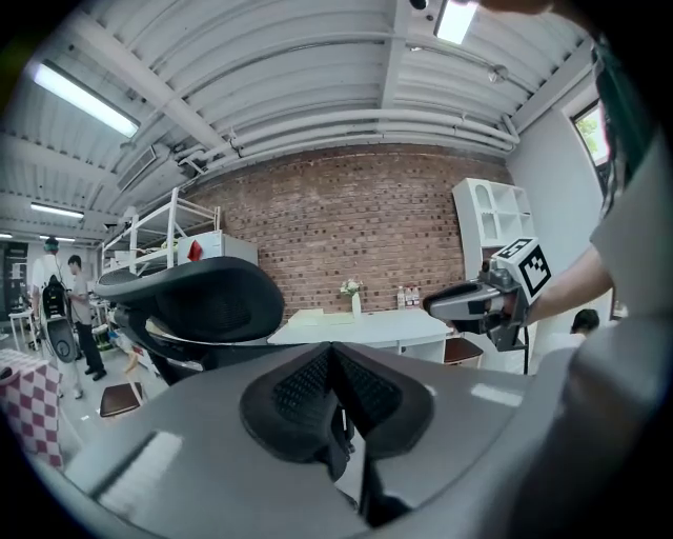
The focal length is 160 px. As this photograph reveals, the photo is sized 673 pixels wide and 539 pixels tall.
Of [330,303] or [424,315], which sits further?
[330,303]

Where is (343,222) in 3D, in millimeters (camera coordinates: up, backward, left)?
(432, -1533, -99)

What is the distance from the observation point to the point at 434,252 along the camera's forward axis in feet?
4.74

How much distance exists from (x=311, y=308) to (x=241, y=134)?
226.0 centimetres

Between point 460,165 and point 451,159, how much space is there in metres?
0.13

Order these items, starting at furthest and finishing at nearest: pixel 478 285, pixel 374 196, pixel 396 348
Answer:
pixel 374 196
pixel 396 348
pixel 478 285

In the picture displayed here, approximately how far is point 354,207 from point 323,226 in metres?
0.37

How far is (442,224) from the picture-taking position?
1.44 meters

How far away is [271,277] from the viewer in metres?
1.59

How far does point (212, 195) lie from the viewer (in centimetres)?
169.2

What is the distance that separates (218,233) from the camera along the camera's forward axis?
0.99 m

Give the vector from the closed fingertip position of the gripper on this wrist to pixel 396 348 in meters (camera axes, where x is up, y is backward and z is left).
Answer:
(-0.482, -0.808, -0.403)

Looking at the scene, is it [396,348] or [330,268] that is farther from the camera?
[330,268]

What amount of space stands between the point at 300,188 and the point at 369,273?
1.14 m

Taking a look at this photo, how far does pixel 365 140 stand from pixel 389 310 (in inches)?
72.83

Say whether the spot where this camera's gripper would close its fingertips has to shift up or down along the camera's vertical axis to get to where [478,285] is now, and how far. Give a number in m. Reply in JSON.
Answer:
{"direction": "up", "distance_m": 0.022}

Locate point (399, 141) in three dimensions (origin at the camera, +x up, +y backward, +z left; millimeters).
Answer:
(1421, -1457, -749)

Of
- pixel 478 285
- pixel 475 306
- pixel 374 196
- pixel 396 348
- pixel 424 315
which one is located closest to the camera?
pixel 475 306

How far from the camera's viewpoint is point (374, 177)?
1.51 m

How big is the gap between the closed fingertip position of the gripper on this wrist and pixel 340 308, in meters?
1.46

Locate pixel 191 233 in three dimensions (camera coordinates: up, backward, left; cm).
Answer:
(43.7, -166.3, 186.2)

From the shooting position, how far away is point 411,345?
3.179ft

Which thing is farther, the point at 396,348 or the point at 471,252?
the point at 471,252

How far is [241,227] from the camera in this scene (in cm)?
163.6

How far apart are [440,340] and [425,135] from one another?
2.02 m

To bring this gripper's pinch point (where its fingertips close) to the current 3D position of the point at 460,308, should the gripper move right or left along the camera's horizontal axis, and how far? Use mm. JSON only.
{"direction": "right", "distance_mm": 166}

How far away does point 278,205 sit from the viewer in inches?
62.94
